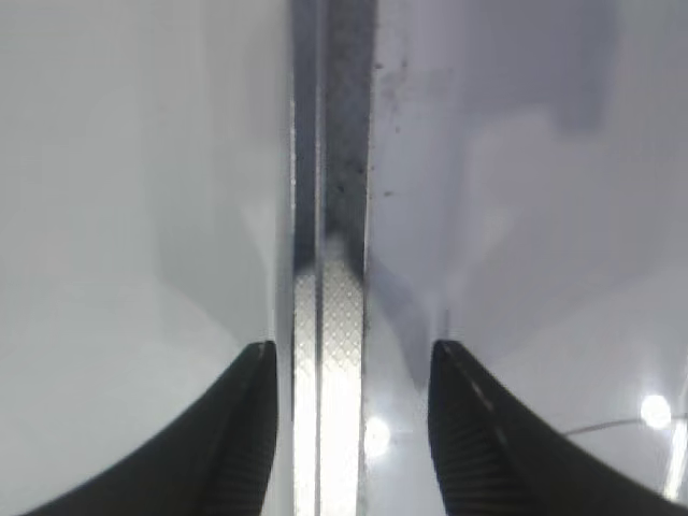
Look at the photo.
(1) Find the distance between the grey frame strip at (328, 355) and the camera. Round it. Answer 'N/A' if you can't see it.
Solution: 12 cm
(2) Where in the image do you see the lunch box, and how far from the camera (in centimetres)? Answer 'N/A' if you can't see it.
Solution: N/A
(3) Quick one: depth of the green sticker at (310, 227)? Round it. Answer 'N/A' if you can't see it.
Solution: N/A
